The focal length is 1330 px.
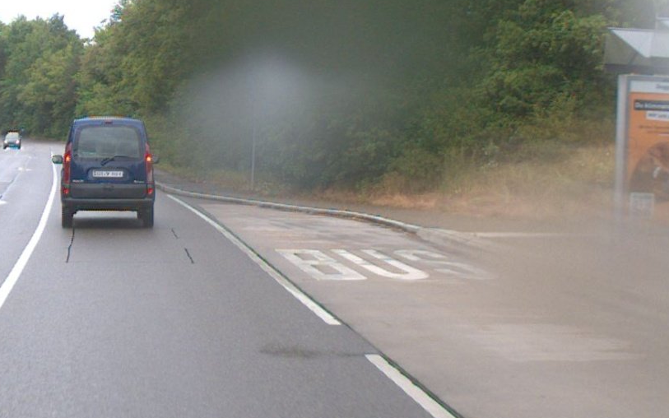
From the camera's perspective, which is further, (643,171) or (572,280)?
(643,171)

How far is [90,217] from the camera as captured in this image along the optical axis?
24779 mm

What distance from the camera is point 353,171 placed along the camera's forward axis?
33.9 meters

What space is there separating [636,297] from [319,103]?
20.0 metres

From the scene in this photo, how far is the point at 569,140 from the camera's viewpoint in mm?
29460

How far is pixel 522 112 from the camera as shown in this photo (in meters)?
30.9

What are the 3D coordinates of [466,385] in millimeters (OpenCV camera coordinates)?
(815, 1050, 8531)

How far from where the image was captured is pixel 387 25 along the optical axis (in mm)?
38320

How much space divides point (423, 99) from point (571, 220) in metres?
10.1

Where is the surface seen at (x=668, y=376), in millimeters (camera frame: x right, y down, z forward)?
(2159, 1034, 9050)

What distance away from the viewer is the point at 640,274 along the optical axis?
14162 millimetres

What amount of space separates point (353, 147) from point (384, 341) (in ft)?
69.0

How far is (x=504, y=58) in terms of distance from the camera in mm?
32045

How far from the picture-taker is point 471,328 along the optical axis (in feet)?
36.7

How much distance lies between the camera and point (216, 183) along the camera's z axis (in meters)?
38.8

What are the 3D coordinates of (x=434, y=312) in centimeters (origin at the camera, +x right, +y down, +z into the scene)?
(89, 87, 1213)

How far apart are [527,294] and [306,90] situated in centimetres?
2050

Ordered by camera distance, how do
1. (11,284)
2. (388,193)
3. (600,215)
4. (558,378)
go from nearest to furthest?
(558,378)
(11,284)
(600,215)
(388,193)

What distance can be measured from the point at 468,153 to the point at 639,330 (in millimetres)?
19958

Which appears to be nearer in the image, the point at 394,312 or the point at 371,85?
the point at 394,312

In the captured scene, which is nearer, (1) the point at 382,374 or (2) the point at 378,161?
(1) the point at 382,374

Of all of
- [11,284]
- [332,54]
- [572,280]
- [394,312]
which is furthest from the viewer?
[332,54]

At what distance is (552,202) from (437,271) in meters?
9.25
